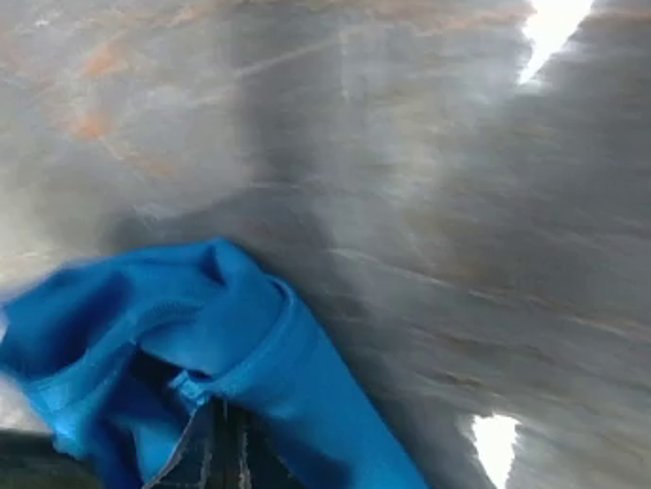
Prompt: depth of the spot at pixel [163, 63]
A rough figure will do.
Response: 11cm

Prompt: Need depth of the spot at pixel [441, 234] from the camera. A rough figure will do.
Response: 10cm

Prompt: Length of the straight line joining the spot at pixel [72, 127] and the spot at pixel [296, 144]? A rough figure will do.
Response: 5cm

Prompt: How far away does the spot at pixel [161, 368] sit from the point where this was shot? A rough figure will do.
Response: 14cm

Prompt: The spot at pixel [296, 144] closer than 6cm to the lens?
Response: no

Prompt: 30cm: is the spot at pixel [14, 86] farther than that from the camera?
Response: no

